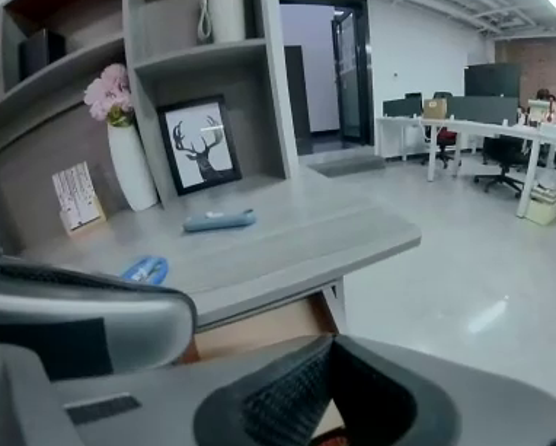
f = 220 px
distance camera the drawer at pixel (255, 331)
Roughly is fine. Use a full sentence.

Looking through the camera, the drawer at pixel (255, 331) is about 27 cm away.

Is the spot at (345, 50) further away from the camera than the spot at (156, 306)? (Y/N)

Y

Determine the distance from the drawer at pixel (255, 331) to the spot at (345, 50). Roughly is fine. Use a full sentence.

Taking depth into account, the drawer at pixel (255, 331) and the spot at (345, 50) are 413 cm apart.

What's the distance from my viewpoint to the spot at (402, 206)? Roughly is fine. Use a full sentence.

As far as I can tell, the spot at (402, 206) is 179 cm from the camera.

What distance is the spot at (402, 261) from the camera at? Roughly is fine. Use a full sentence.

The depth of the spot at (402, 261) is 115 cm.

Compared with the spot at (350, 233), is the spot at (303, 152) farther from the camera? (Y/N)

Y

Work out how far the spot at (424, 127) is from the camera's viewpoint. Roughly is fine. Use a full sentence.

The estimated depth of the spot at (424, 127) from the camera is 273 cm.

